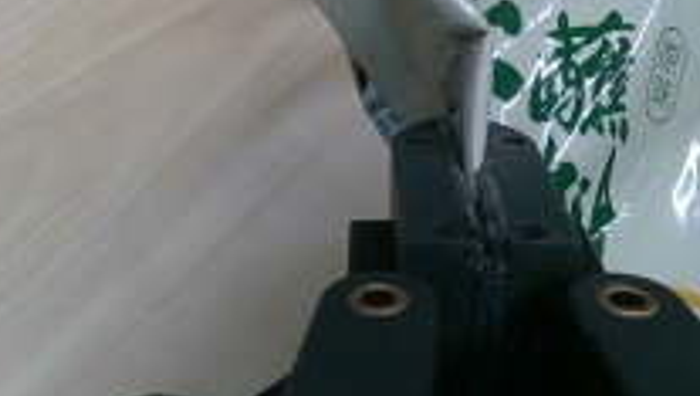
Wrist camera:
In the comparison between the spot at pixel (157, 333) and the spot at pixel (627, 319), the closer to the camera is the spot at pixel (627, 319).
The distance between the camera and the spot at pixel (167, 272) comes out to 21.2 centimetres.
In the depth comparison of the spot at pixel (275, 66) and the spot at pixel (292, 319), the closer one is the spot at pixel (292, 319).
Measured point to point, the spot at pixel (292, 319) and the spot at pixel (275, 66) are 8.6 centimetres apart.
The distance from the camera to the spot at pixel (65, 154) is 22.4 centimetres.
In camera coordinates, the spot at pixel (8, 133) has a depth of 22.5 centimetres.
